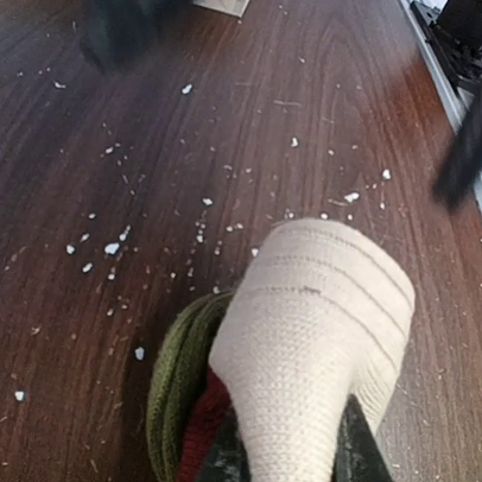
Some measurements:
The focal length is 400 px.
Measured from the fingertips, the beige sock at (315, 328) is 3.0 centimeters away.
